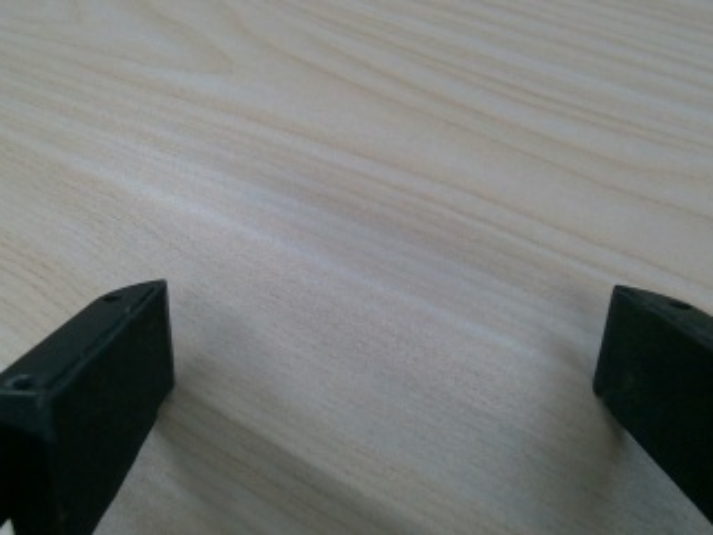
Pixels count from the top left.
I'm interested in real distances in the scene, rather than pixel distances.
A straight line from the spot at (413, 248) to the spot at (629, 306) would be 5.0cm long.
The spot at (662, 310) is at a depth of 7.5cm.
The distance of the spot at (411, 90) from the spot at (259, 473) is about 10.9cm.
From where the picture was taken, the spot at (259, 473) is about 9.6cm away.
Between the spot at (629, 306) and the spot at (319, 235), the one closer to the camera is the spot at (629, 306).
